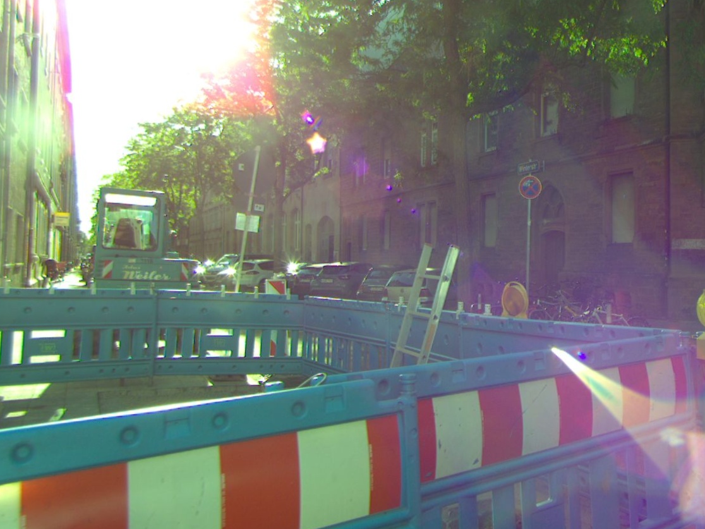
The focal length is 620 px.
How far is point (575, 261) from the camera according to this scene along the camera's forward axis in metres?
18.7

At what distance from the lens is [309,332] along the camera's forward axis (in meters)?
8.06

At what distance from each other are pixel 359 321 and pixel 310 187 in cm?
3637

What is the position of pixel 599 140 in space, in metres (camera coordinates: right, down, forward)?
(7.35, -3.55, 17.61)

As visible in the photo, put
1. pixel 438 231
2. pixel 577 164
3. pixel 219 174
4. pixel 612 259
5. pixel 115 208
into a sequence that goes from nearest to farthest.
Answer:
pixel 115 208, pixel 612 259, pixel 577 164, pixel 438 231, pixel 219 174

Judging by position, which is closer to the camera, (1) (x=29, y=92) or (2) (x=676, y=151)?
(2) (x=676, y=151)

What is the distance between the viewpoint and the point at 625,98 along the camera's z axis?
16.9 metres

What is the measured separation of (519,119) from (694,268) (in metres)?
8.65

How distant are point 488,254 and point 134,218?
15002mm

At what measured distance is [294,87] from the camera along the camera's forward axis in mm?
20376

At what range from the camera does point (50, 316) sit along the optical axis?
24.0 ft

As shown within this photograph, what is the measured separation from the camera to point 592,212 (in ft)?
59.0

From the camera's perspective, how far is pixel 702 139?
1420 cm

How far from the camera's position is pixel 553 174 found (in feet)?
64.1

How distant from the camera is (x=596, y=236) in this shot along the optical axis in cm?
1782

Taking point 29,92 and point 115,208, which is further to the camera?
point 29,92

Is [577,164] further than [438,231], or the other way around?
[438,231]

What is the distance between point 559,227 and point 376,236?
13772 millimetres

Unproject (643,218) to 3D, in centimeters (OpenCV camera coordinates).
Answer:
(799, -120, 1616)

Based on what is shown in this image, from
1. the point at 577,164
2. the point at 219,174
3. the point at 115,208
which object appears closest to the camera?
the point at 115,208

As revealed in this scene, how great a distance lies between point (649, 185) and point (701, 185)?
150 cm

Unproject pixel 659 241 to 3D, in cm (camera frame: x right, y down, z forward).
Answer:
(819, -56, 1566)

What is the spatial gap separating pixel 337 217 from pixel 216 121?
53.7ft
